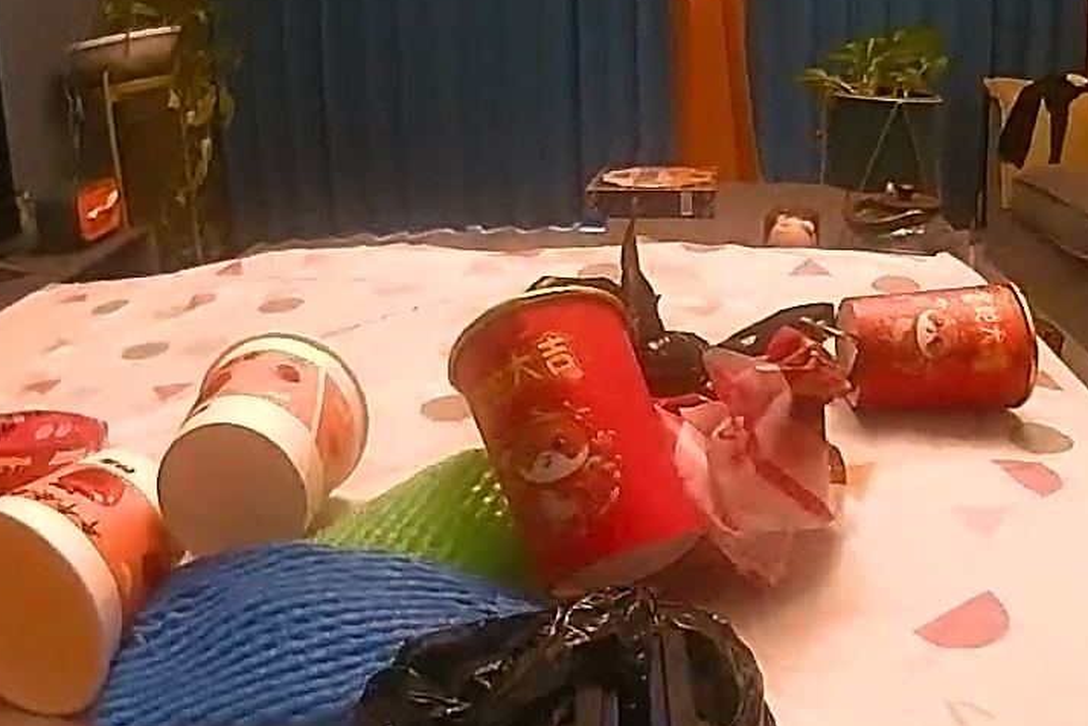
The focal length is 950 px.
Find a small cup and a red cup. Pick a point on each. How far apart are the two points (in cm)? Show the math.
Small cup: at (44, 572), depth ≈ 23.3 cm
Red cup: at (578, 441), depth ≈ 27.7 cm
Offset in the image plane ≈ 15.8 cm
Depth offset = 27.7 − 23.3 = 4.4 cm
Total distance = √(offset in the image plane² + depth offset²) = √(15.8² + 4.4²) = 16.4 cm
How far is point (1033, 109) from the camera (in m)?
2.486
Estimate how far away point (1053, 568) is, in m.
0.316
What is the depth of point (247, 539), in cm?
29.2
